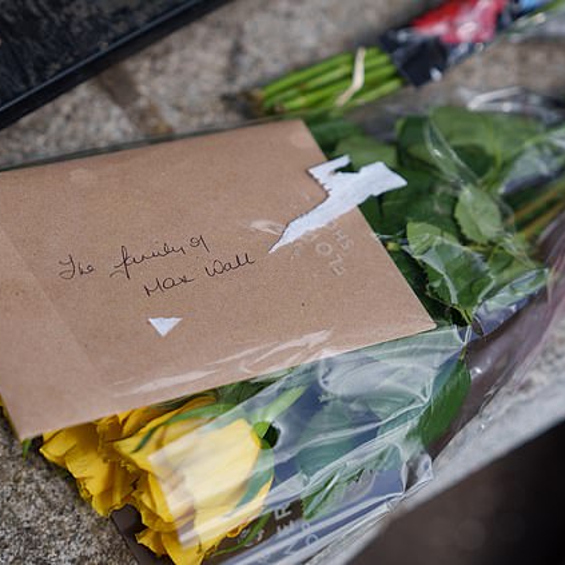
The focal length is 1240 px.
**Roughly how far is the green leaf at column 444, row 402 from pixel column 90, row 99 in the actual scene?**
238mm.

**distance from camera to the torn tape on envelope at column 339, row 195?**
515mm.

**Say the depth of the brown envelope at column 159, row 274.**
472mm.

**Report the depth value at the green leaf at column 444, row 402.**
498mm.

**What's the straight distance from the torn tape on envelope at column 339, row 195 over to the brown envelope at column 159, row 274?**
92mm.

